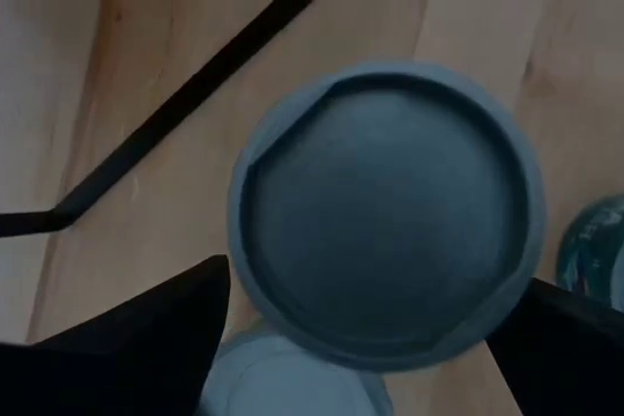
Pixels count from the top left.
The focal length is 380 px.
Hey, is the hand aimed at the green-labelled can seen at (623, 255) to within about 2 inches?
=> No.
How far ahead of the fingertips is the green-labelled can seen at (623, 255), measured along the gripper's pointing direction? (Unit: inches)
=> Approximately 0.7 inches.
